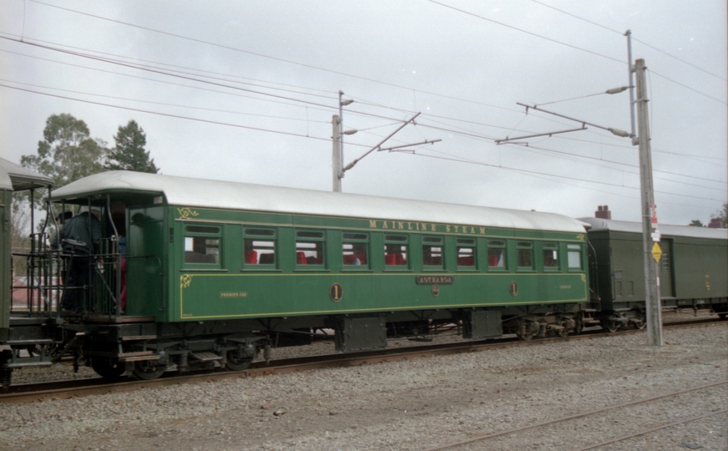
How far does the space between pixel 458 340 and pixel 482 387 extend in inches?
340

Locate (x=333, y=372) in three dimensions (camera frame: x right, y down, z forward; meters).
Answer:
(-0.55, 2.67, 12.11)

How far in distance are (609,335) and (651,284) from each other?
2.97m

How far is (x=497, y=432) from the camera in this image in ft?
25.0

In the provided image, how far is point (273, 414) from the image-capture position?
8.73m

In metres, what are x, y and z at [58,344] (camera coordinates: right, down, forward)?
(-4.81, 1.87, 10.52)

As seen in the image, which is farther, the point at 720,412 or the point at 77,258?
the point at 77,258

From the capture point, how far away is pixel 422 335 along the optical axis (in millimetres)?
15906

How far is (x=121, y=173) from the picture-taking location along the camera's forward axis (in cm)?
1125

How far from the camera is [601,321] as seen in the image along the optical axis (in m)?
20.6

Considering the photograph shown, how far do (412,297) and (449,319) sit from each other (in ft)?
6.77

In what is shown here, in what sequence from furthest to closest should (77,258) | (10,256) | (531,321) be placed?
(531,321) → (77,258) → (10,256)

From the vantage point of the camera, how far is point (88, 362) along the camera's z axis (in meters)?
11.2

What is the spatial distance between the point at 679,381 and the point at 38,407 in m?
9.77

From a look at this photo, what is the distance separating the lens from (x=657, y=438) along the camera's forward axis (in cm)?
740

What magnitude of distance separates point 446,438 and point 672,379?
565 cm

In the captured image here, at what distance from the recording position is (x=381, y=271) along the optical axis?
14.4 m

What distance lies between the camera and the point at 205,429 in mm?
7945

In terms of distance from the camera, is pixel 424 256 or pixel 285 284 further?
pixel 424 256

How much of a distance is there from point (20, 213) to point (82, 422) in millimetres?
23981

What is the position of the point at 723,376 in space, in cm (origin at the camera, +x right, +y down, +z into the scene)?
(617, 259, 1148)

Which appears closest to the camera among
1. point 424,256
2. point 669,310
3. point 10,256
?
point 10,256

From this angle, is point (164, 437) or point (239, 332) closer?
point (164, 437)
